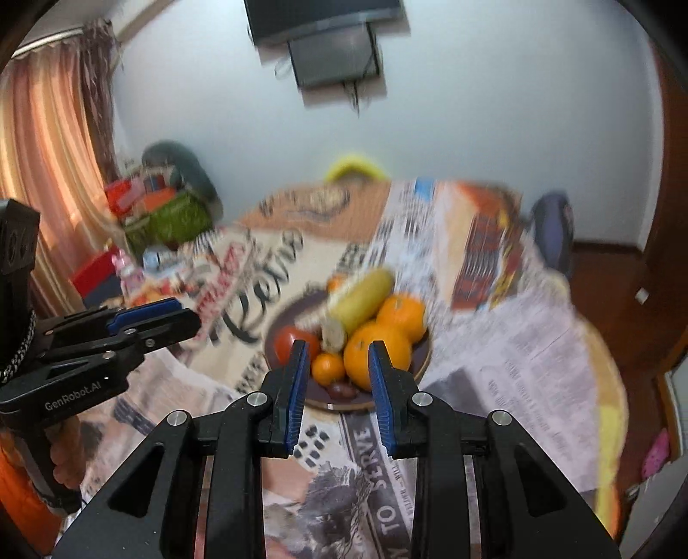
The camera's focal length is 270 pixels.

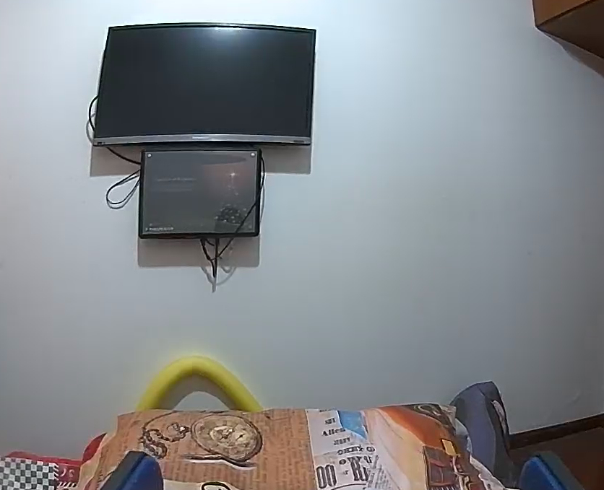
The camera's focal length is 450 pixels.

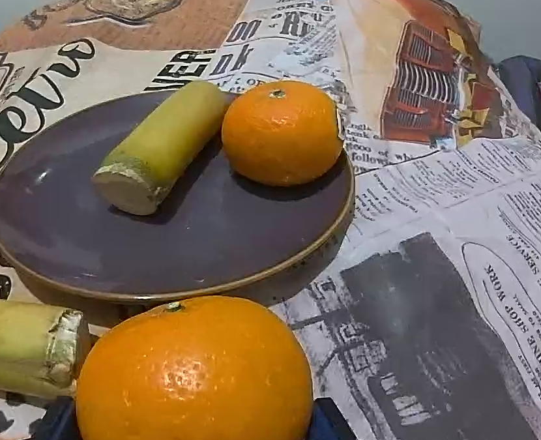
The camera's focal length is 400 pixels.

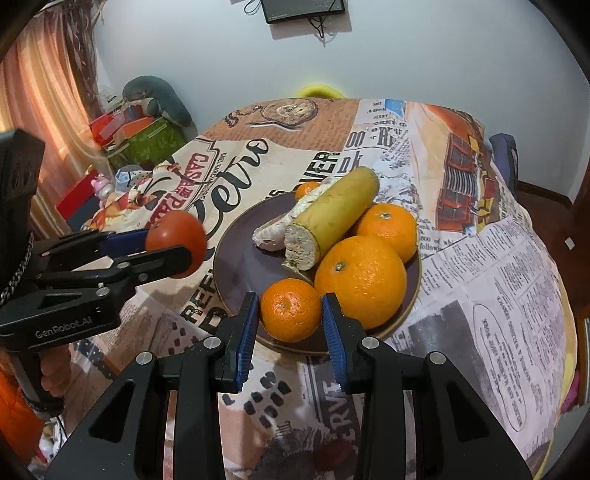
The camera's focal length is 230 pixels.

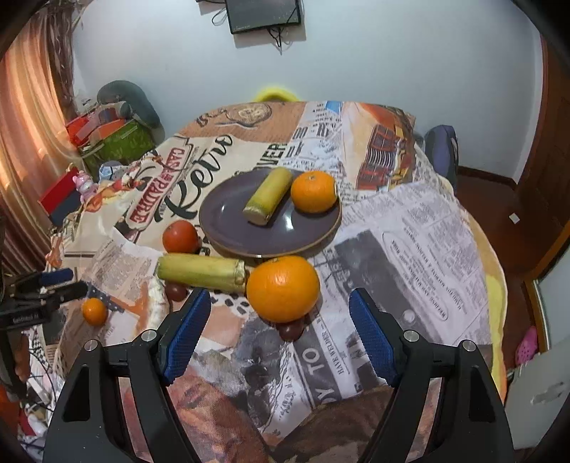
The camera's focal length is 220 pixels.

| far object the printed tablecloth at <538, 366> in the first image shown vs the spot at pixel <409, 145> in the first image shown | the spot at pixel <409, 145> in the first image shown |
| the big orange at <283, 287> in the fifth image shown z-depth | 0.17 m |
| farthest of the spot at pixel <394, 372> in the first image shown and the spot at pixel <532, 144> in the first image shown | the spot at pixel <532, 144> in the first image shown |
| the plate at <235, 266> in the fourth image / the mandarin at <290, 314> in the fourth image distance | 0.12 m |
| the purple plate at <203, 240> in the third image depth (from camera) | 0.18 m |
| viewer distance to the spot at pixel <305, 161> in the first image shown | 1.31 m |
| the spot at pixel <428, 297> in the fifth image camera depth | 0.19 m |
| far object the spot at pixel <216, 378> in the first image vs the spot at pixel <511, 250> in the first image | the spot at pixel <511, 250> in the first image |
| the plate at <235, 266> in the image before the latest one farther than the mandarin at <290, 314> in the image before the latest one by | 0.11 m |
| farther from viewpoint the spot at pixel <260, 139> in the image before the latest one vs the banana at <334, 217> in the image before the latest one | the spot at pixel <260, 139> in the image before the latest one |
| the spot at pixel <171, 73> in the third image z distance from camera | 0.35 m |
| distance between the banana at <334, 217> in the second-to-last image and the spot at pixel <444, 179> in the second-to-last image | 0.22 m |
